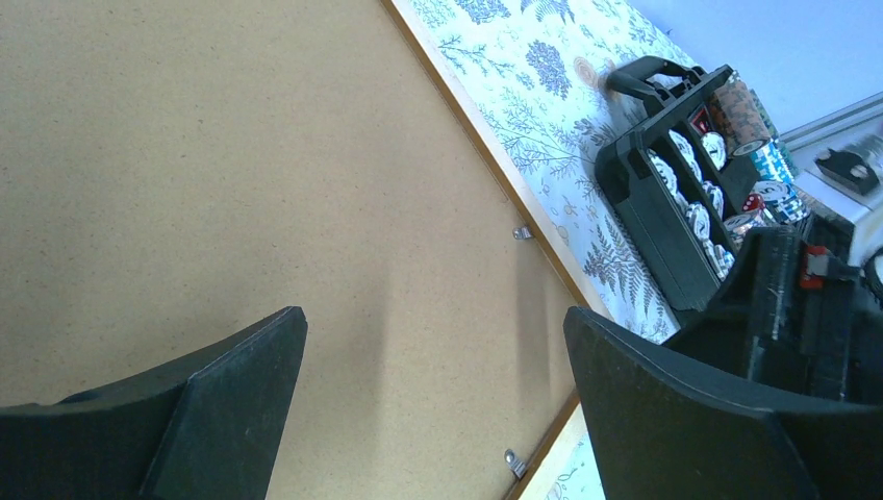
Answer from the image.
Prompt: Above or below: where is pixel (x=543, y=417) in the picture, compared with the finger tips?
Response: Pixel (x=543, y=417) appears below the finger tips in the picture.

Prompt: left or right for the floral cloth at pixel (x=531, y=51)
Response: For the floral cloth at pixel (x=531, y=51), it's right.

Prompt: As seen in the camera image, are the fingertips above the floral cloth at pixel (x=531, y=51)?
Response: No.

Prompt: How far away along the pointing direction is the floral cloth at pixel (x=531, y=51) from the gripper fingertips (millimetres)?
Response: 322 millimetres ahead.

